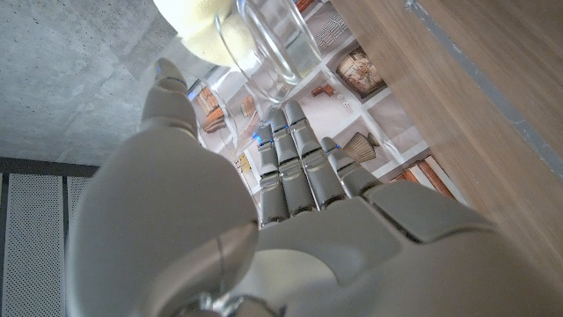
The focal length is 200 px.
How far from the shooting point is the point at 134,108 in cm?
103.6

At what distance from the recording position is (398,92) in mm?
448

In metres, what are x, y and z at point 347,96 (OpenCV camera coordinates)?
(0.196, -0.171, 0.539)

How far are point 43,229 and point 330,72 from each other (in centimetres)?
146.0

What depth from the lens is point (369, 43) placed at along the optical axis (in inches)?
18.67

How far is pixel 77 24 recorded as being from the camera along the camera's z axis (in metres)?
0.66

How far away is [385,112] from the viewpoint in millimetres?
493

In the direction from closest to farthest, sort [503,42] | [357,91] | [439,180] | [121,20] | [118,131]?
1. [503,42]
2. [439,180]
3. [357,91]
4. [121,20]
5. [118,131]

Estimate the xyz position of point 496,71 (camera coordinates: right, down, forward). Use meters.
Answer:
(0.214, -0.082, 0.191)

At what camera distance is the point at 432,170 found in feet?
1.43

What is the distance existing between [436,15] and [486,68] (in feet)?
0.26

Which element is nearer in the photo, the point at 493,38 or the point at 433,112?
the point at 493,38

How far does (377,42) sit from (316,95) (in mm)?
200

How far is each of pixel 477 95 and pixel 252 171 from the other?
54.3 centimetres

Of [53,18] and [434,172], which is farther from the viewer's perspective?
[53,18]

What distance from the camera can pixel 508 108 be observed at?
199 mm

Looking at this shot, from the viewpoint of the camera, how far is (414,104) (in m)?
0.40
